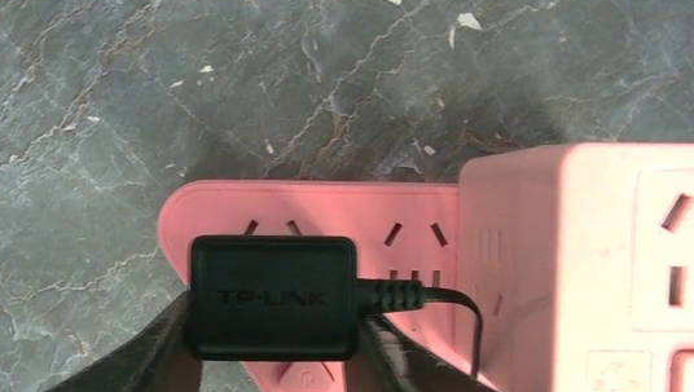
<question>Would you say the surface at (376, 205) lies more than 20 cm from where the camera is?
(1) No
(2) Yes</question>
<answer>(1)</answer>
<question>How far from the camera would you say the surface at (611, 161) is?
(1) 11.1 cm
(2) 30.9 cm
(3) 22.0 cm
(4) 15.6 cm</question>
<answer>(1)</answer>
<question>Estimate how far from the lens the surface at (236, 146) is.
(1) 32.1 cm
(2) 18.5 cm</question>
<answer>(2)</answer>
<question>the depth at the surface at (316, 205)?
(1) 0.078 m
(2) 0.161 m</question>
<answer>(2)</answer>
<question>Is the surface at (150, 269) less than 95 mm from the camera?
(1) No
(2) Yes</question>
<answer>(1)</answer>
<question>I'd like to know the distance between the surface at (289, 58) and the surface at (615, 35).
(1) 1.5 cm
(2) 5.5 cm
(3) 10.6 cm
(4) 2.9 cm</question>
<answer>(3)</answer>
